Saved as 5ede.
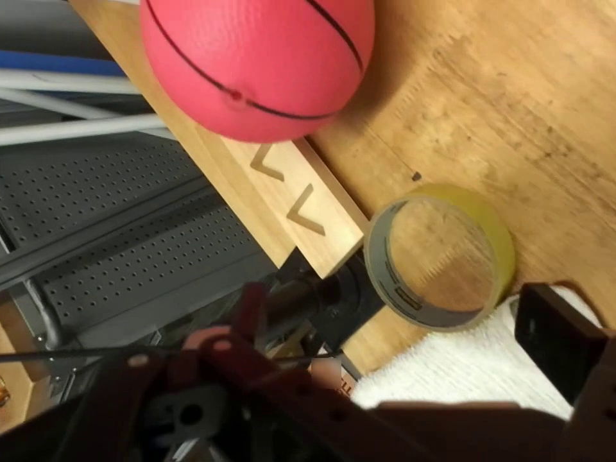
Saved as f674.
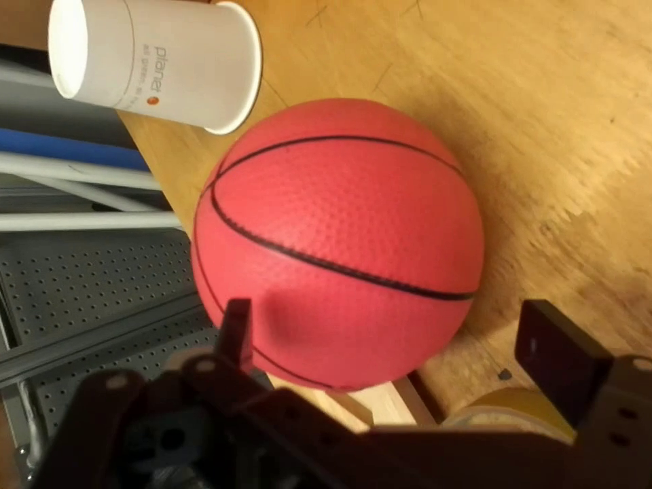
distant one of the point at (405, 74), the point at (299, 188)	point at (405, 74)
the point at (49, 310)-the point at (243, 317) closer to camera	point at (243, 317)
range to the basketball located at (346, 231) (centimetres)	15.8
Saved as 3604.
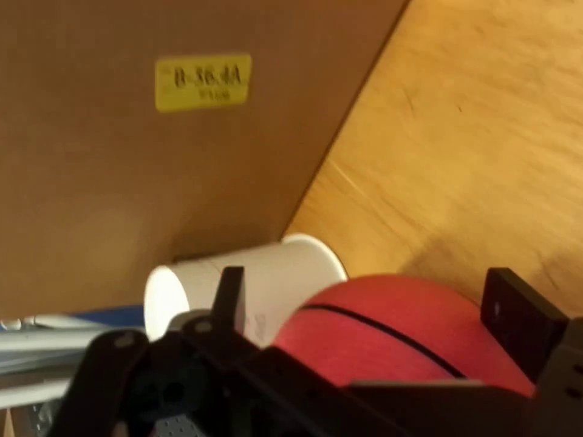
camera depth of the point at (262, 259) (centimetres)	28.0
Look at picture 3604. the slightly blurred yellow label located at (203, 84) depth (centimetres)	20.9
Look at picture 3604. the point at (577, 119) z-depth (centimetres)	19.0
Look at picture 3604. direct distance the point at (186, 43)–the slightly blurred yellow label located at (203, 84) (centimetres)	2.2
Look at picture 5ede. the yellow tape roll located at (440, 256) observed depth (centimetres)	28.5
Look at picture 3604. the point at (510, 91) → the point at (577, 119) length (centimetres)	3.3
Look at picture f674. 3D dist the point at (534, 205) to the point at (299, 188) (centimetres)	10.9
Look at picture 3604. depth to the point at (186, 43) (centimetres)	19.2
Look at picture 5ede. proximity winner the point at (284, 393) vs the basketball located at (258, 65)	point at (284, 393)
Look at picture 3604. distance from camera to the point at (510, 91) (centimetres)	21.1
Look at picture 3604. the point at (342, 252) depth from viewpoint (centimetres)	29.3
